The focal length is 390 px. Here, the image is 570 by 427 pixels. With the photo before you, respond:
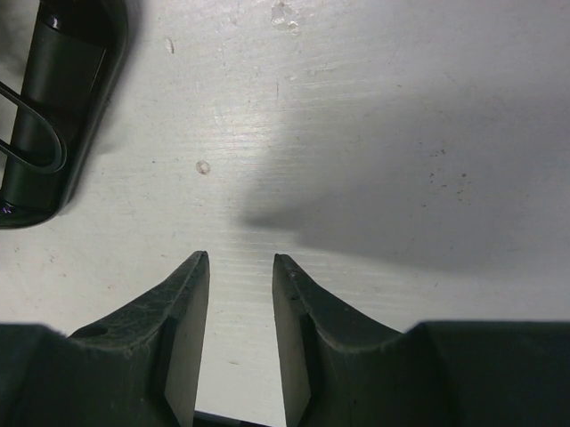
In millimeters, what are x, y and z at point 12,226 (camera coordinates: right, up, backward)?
(-128, -6, -168)

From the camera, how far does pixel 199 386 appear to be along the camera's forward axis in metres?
0.239

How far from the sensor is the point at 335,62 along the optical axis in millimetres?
123

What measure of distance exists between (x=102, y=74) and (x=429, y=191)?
4.77 inches

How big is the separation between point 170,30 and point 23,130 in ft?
0.225

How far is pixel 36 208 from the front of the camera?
0.548ft

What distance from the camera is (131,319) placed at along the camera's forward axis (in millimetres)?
79

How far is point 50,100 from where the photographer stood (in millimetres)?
130

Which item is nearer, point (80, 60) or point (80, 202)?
point (80, 60)

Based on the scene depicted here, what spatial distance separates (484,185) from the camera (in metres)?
0.131

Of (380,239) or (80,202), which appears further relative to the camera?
(80,202)

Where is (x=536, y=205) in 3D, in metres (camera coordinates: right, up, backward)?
(0.080, 0.002, -0.131)

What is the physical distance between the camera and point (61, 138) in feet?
0.441

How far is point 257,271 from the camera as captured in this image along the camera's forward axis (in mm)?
176

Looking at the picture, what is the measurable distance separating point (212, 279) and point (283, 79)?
0.103m

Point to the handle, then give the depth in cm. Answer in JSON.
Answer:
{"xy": [42, 99], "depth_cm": 12.9}

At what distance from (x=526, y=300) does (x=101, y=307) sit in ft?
0.708

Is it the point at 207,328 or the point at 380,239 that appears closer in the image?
the point at 380,239
